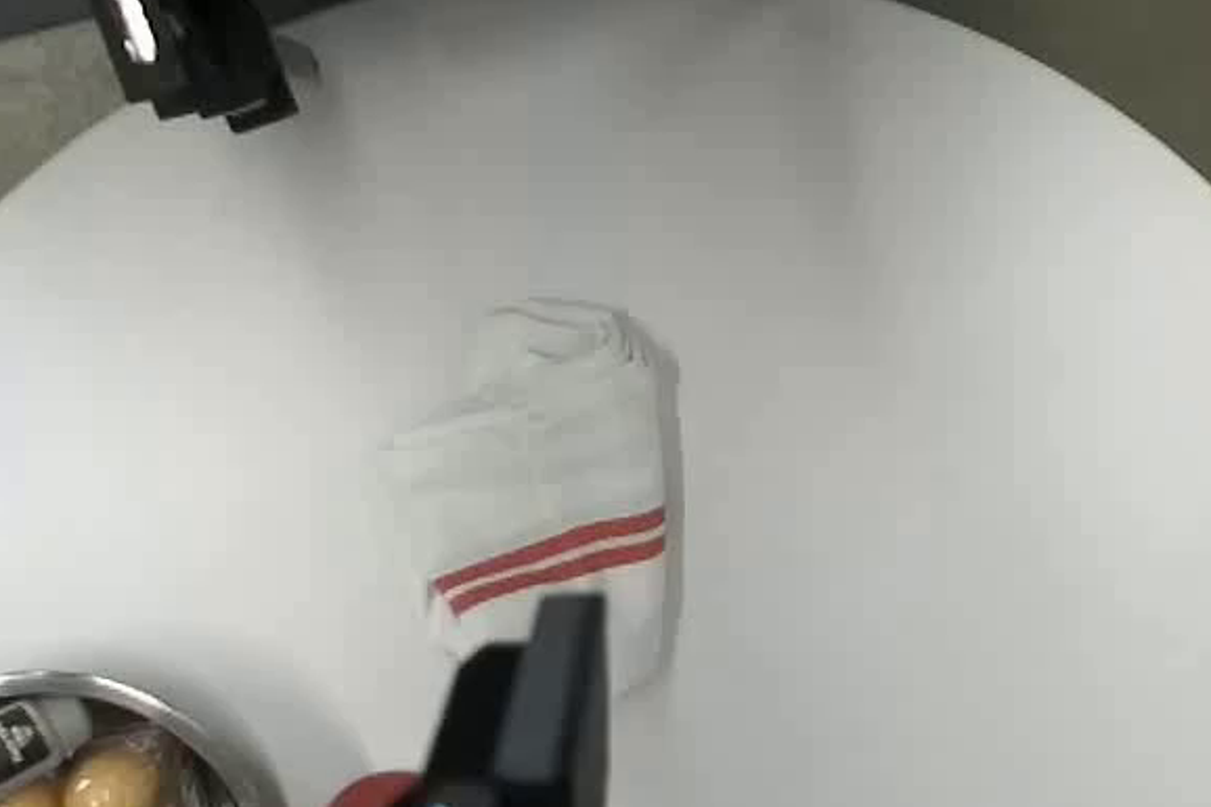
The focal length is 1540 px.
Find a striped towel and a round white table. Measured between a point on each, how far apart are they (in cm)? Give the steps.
Striped towel: pixel (539, 495), depth ≈ 75.1 cm
Round white table: pixel (983, 462), depth ≈ 79.2 cm
Offset in the image plane ≈ 22.4 cm
Depth offset = 79.2 - 75.1 = 4.1 cm
Total distance = √(offset in the image plane² + depth offset²) = √(22.4² + 4.1²) = 22.8 cm
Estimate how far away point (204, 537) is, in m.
0.765
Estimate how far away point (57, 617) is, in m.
0.769
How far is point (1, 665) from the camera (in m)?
0.773
